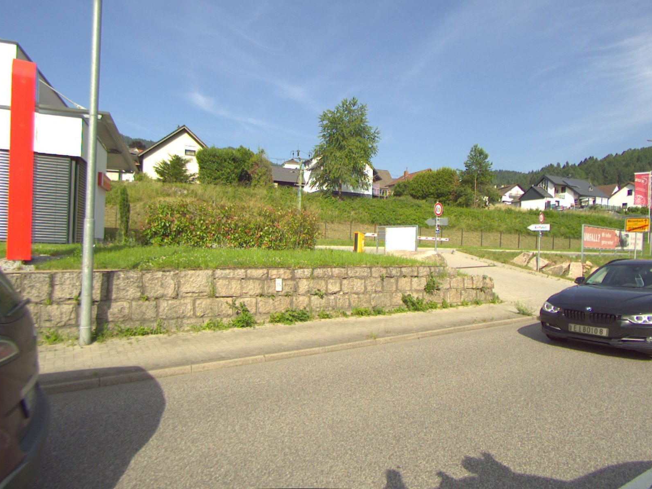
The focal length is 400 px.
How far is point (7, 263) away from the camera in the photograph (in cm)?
165

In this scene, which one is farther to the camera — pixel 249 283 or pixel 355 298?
pixel 355 298

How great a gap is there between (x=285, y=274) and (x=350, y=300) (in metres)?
1.59

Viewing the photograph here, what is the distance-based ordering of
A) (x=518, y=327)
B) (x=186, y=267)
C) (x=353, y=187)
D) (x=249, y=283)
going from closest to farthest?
(x=186, y=267) → (x=249, y=283) → (x=518, y=327) → (x=353, y=187)

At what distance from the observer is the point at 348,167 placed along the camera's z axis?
53760 mm

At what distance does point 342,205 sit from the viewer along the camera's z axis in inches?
2083

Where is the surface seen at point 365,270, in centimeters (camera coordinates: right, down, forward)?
(84, 55, 871)

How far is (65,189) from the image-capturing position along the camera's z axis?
32.8 feet

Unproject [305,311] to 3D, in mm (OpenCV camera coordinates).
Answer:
(-389, 1231, 7654)

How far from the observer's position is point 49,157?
9803 millimetres

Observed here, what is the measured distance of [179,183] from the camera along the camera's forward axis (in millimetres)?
44607

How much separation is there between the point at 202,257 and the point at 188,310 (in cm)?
134

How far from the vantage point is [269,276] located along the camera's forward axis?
7.41 meters

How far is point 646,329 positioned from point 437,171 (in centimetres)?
7192

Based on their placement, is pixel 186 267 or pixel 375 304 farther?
pixel 375 304

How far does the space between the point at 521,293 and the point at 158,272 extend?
10620mm

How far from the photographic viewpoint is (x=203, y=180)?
165ft

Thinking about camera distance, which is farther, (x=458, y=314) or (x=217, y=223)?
(x=217, y=223)

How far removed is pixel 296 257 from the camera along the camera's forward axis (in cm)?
866

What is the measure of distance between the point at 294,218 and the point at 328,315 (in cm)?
476

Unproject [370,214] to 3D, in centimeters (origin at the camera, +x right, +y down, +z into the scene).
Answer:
(571, -379, 5287)

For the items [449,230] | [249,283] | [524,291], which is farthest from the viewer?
[449,230]

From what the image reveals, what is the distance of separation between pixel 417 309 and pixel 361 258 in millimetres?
1683
